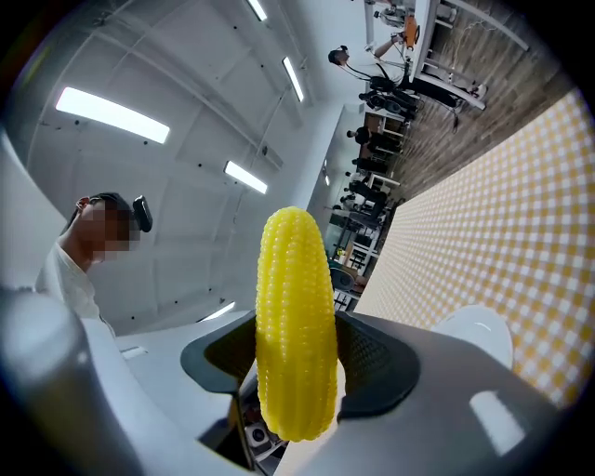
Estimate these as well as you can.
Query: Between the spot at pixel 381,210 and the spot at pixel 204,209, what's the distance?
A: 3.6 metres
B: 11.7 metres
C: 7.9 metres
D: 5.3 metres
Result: A
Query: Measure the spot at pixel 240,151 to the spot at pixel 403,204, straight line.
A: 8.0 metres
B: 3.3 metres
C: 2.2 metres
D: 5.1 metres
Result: B
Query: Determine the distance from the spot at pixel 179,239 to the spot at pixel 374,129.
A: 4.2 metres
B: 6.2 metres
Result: B
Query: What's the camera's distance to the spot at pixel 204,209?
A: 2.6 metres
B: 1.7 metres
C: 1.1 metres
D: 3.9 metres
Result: A
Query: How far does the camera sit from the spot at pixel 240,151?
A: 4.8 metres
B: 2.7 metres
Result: B
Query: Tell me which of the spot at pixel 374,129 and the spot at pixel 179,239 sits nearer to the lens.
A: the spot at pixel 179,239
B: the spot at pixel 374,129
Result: A
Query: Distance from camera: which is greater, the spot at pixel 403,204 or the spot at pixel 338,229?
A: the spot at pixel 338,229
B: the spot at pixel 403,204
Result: A
